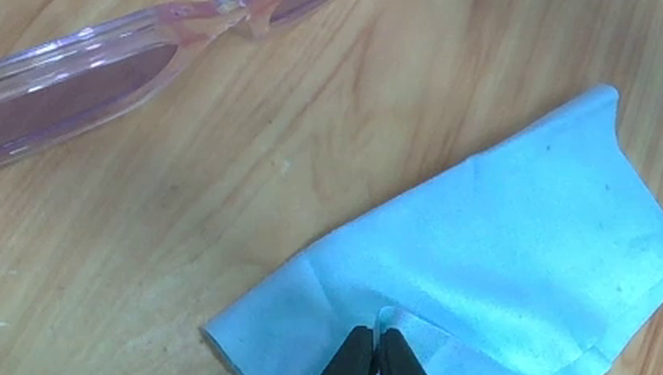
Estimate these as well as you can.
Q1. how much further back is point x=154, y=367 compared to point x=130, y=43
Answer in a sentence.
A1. Depth-wise, point x=154, y=367 exceeds point x=130, y=43 by 2.2 cm.

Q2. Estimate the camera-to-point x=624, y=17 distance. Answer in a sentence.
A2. Along the camera's viewing axis, point x=624, y=17 is 23.4 cm out.

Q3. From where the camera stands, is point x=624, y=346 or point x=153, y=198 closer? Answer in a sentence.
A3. Comparing point x=624, y=346 with point x=153, y=198, the nearer to the camera is point x=153, y=198.

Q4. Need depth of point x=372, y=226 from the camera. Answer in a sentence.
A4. Seen from the camera, point x=372, y=226 lies at a depth of 17.4 cm.

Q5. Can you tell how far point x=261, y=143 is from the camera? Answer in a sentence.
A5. The camera sees point x=261, y=143 at a depth of 17.7 cm.

